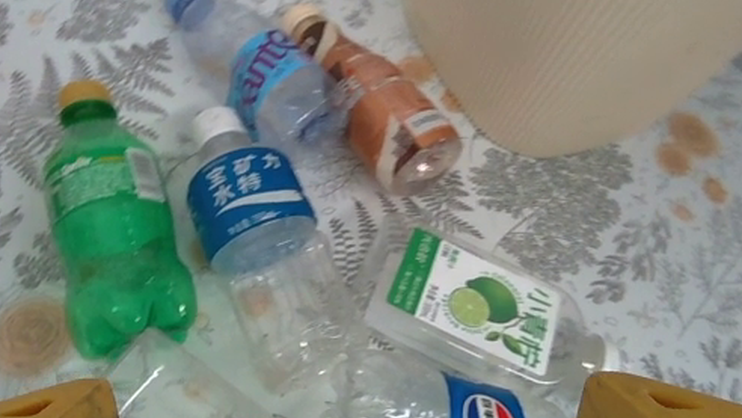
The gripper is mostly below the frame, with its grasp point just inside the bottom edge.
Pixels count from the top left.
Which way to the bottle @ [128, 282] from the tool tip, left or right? left
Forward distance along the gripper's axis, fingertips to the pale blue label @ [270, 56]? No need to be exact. approx. 0.28 m
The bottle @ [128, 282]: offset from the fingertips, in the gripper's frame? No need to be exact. 0.10 m left, then 0.09 m down, then 0.17 m forward
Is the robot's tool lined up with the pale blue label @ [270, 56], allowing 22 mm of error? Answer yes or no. no
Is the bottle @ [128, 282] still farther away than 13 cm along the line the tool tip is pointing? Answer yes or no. yes
